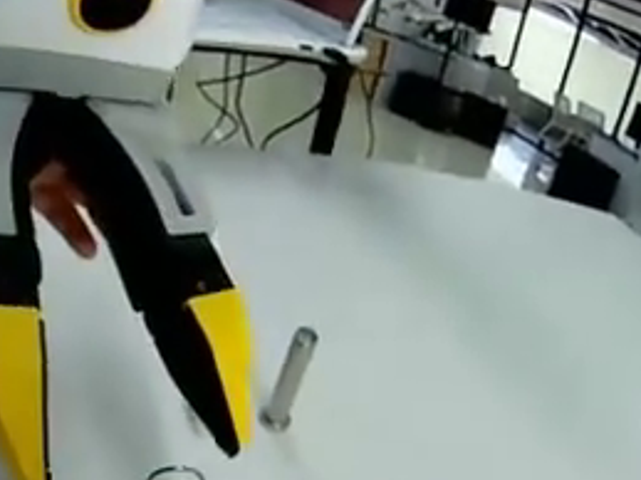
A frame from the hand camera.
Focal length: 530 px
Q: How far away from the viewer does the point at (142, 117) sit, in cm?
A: 17.4 centimetres
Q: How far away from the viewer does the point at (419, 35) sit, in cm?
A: 538.7 centimetres
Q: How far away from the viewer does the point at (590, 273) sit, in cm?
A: 68.3 centimetres
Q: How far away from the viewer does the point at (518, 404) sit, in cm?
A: 35.1 centimetres
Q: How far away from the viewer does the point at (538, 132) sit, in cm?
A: 536.3 centimetres
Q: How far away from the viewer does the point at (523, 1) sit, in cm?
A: 546.5 centimetres
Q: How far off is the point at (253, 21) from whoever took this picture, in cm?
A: 57.5 centimetres
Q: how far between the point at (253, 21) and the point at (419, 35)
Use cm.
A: 534.6 centimetres
